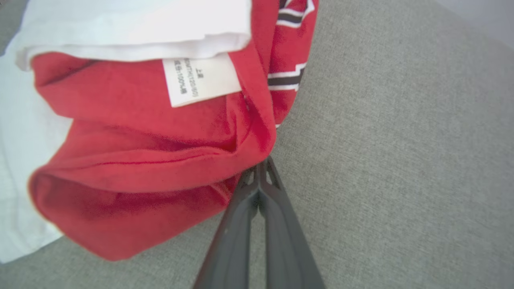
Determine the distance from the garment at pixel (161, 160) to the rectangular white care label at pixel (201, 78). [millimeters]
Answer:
About 39 mm
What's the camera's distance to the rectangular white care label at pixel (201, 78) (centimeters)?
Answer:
About 8.8 cm
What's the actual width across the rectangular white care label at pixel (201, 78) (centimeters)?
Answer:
About 1.8 cm
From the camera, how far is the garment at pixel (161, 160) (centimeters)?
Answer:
About 7.9 cm
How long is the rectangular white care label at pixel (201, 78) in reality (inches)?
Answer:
About 1.2 in
